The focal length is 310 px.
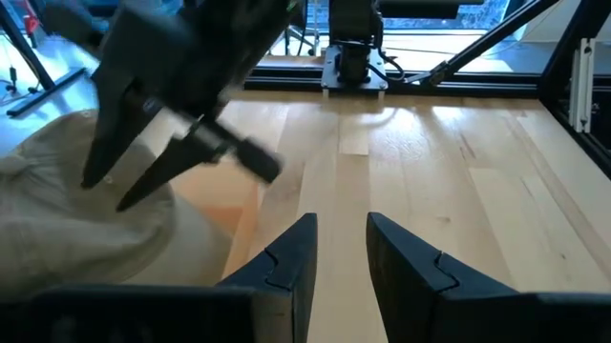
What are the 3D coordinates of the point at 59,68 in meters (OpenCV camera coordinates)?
(-2.209, -0.949, 2.715)

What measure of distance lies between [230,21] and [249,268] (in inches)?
6.25

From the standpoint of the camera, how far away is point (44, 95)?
2.38 metres

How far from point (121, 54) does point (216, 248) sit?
0.656ft

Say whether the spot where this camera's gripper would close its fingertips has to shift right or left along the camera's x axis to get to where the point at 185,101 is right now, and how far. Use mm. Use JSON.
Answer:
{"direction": "left", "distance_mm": 81}

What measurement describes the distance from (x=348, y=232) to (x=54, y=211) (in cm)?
27.8

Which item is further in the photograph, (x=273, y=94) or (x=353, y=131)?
(x=273, y=94)

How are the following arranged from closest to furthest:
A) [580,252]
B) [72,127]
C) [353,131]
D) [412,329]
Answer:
[412,329] < [72,127] < [580,252] < [353,131]

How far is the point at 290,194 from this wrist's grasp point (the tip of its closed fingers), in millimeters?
305

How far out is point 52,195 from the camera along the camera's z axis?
0.795ft

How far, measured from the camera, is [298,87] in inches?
24.31

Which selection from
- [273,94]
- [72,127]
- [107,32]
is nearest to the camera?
[107,32]

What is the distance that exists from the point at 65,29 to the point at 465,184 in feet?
1.46

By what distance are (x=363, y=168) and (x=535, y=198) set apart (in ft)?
0.74

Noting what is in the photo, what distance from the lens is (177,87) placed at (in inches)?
6.85

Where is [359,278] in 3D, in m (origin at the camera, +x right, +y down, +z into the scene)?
(0.053, 0.109, 0.322)

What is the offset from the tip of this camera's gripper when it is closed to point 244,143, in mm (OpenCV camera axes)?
(-58, -43, 123)

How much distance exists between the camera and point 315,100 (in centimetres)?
59.1

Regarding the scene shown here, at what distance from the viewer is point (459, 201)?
1.303 feet

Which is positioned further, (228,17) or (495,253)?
(495,253)

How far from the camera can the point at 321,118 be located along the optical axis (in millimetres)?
546

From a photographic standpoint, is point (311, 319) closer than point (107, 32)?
No

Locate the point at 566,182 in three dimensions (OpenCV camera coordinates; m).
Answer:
(0.352, 0.011, 0.417)

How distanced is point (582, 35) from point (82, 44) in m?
0.67

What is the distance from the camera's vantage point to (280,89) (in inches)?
24.52

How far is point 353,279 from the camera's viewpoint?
1.056ft

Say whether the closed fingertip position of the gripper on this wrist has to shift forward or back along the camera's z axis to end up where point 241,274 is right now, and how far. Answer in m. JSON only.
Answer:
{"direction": "back", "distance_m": 0.045}
